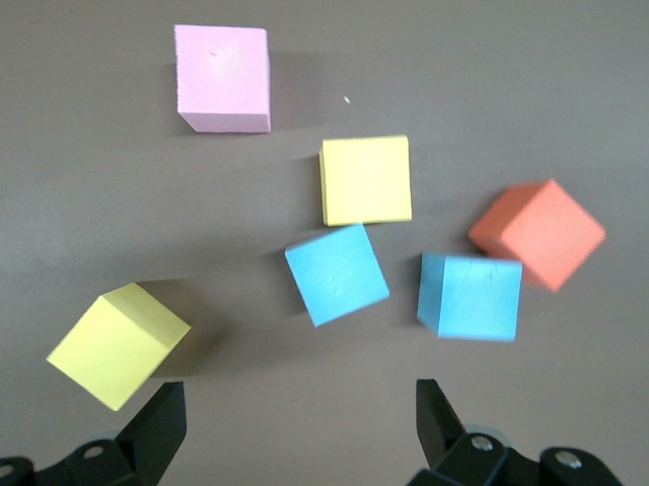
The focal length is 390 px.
**Told to pick the object farther right in the photo, which should the robot choose: the orange cube seen at <534, 225> or the yellow block seen at <127, 331>?**
The orange cube.

**Seen from the camera, does reaching the light blue block seen at <335, 267> from its left put the hand between the orange cube seen at <534, 225> and the light blue block seen at <335, 267>?**
No.

**In a y-up frame laid over the photo, is the y component of the offset vector from the pink cube seen at <224, 65> toward the yellow block seen at <127, 331> negative or positive?**
Negative.

**Ranking the objects by how close they appear to the image's bottom edge, closest first, does the yellow block seen at <127, 331> rank above the orange cube seen at <534, 225>?**
Yes.

**If the robot pushed the pink cube seen at <224, 65> sideways toward the light blue block seen at <335, 267>, would it push to the right or left, as seen by the camera?**
Right.

